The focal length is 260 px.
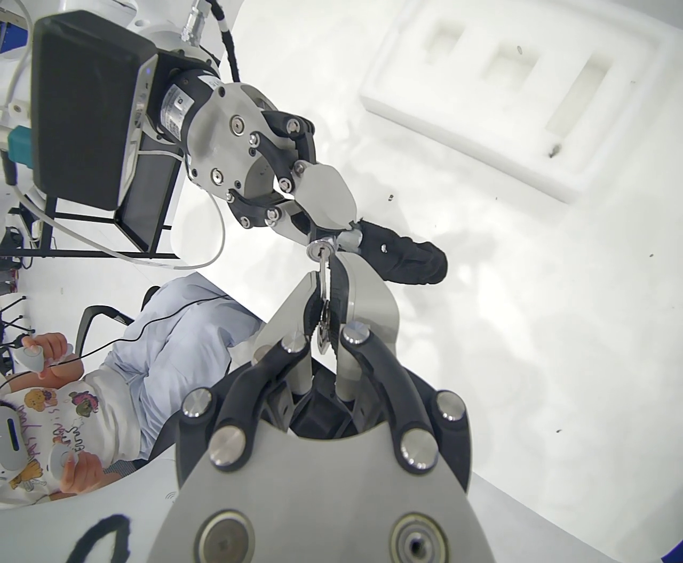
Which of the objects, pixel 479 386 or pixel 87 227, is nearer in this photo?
pixel 479 386

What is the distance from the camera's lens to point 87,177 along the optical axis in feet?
0.32

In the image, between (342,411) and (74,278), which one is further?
(74,278)

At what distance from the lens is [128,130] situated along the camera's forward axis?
92 millimetres

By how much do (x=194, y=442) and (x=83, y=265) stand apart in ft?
8.72

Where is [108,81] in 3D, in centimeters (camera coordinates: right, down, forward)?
(-7.6, -6.3, 7.9)

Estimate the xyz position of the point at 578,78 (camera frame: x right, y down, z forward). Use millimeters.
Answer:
(265, -206, 246)

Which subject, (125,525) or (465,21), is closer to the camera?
(125,525)

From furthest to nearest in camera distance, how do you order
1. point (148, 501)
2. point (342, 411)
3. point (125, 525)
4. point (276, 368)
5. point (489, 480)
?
point (342, 411), point (489, 480), point (148, 501), point (125, 525), point (276, 368)

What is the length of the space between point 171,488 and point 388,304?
1.220ft

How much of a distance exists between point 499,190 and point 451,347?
0.21 m

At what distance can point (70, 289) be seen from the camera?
2007 mm

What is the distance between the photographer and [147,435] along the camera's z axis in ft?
2.14

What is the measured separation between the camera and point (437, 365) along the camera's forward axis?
34.5 cm

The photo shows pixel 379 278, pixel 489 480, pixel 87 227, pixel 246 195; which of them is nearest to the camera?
pixel 379 278

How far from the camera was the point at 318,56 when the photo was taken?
0.41m

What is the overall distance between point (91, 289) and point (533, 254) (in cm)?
259.6

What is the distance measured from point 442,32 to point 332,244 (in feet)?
1.16

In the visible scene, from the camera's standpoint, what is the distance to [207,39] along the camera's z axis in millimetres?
1335

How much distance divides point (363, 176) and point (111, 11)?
12.16 inches

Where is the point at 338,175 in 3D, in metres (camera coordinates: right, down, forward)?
(0.002, -0.059, 0.161)

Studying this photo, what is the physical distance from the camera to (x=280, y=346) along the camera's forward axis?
85 millimetres

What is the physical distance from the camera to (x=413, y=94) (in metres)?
0.32
